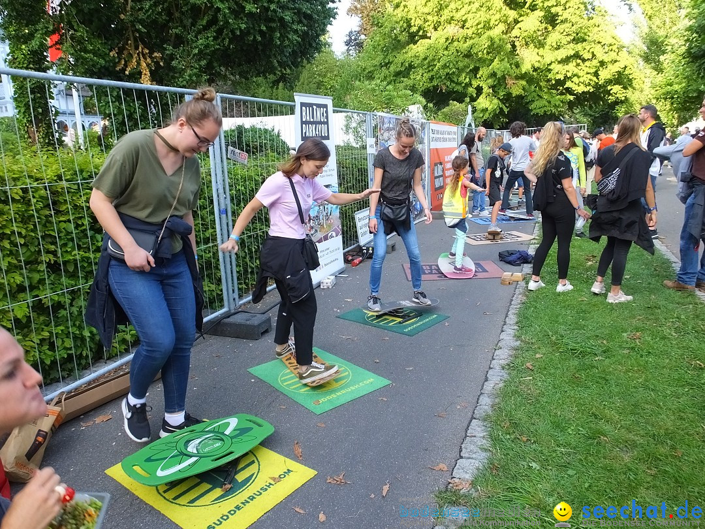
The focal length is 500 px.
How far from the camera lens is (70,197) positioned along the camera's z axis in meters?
3.80

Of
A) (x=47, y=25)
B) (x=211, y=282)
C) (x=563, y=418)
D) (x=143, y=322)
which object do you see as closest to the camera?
(x=143, y=322)

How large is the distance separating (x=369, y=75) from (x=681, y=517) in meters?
32.2

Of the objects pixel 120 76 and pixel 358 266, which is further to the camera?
pixel 120 76

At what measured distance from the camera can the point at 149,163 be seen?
271cm

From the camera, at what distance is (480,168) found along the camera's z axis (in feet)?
45.7

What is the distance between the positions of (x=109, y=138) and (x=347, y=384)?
122 inches

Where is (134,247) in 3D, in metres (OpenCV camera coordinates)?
(-1.15, -0.09, 2.62)

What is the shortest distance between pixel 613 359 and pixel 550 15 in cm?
2810

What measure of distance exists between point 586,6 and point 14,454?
1266 inches

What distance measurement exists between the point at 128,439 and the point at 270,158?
391 centimetres

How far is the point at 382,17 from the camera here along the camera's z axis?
30.4 m

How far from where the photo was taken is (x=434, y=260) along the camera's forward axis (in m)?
8.29

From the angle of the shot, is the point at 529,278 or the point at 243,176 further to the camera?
the point at 529,278

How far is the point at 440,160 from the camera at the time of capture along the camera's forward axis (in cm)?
1350

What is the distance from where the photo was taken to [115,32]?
13.7 metres

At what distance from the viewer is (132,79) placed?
1415cm

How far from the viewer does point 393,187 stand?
220 inches

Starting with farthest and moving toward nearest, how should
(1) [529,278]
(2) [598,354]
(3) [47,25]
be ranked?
1. (3) [47,25]
2. (1) [529,278]
3. (2) [598,354]

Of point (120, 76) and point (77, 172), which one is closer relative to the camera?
point (77, 172)

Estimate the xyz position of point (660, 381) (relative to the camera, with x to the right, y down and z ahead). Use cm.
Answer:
(235, 89, 378)

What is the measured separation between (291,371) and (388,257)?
4.64 metres

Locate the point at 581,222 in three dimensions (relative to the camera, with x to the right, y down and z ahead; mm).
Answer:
(4263, -784, 9227)
